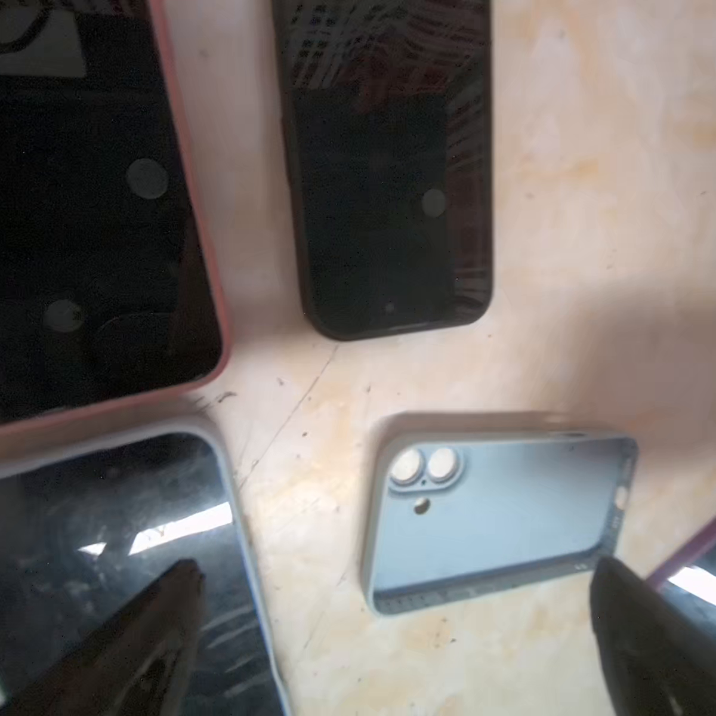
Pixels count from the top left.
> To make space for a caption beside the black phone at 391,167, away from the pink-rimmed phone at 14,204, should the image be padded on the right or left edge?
right
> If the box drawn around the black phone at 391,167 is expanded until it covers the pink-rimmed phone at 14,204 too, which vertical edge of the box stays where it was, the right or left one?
right
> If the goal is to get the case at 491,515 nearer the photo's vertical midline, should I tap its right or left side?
right
